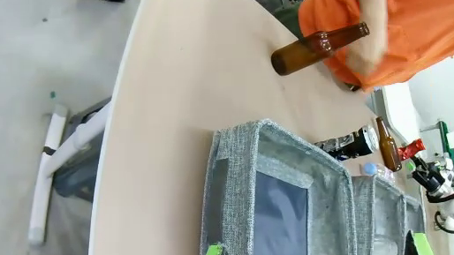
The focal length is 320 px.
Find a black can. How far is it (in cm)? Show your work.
Pixel: (361, 143)
Edge pixels: (344, 136), (352, 157)
Span in the image = √((352 − 344)² + (157 − 136)²) = 22 px
True span ≈ 4.3 cm
Depth = focal length × true span / span in the image = 320 × 4.3 / 22 = 62.5 cm
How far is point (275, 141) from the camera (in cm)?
44.4
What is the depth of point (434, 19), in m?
0.65
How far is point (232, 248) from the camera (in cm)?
34.6
